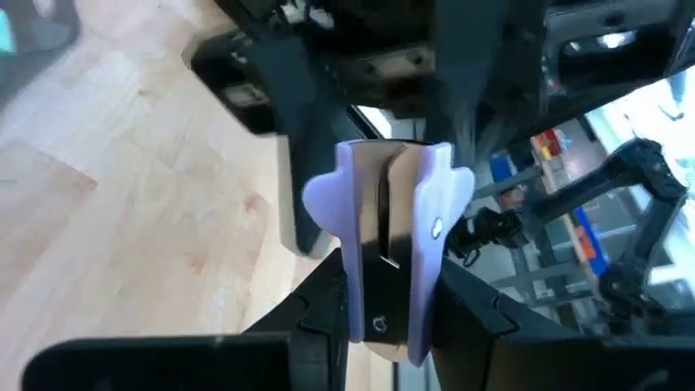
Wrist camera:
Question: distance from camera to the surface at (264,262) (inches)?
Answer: Approximately 12.6 in.

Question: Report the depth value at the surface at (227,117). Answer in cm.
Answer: Approximately 34.6 cm.

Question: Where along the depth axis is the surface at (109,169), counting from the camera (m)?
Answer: Approximately 0.238 m.

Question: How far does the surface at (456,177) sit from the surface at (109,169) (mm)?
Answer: Approximately 247 mm.

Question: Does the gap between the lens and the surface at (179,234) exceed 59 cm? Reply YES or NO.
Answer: NO.

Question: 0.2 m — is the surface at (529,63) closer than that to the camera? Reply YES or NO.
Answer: YES.

